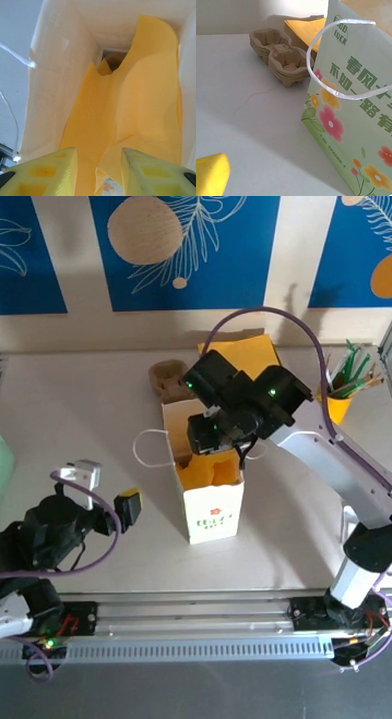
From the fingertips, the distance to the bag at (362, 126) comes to 13.7 centimetres.
